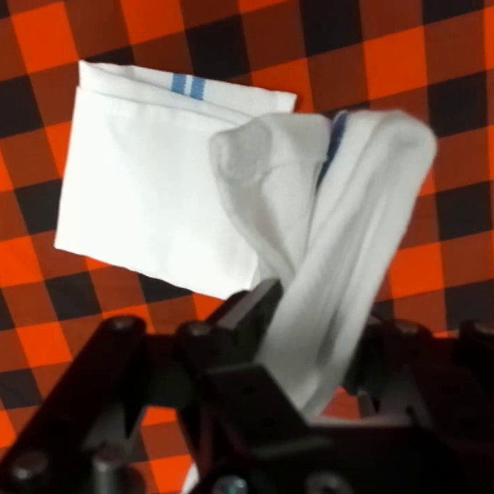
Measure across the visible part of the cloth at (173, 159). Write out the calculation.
True size ≈ 16.4 cm
Edges: (153, 277), (188, 76)
Apparent size = √((188 - 153)² + (277 - 76)²) = 204 px
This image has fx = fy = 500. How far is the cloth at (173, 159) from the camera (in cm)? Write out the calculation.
Depth = focal length · true size / apparent size = 500 · 16.4 / 204 = 40.2 cm
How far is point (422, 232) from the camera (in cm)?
40.1
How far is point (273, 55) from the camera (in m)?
0.364
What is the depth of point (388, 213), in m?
0.150
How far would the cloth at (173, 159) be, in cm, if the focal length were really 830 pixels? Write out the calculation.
Depth = focal length · true size / apparent size = 830 · 16.4 / 204 = 66.7 cm
